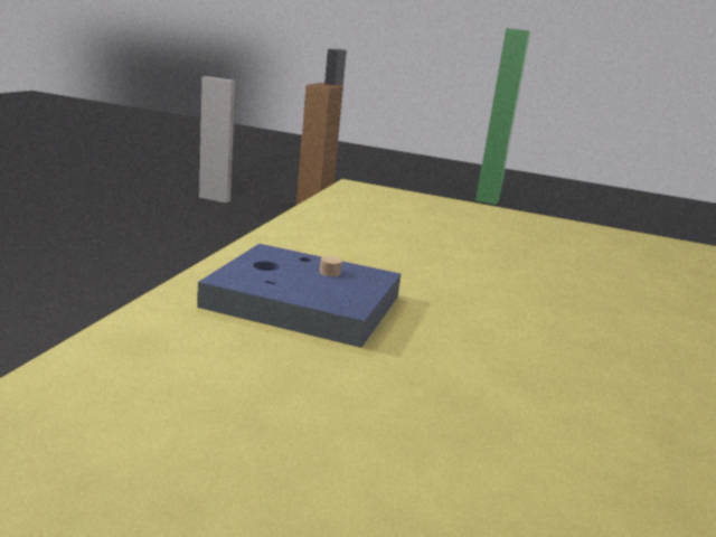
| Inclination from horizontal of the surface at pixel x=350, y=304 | 0° |
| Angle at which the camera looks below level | 21° |
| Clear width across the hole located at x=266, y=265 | 32 mm |
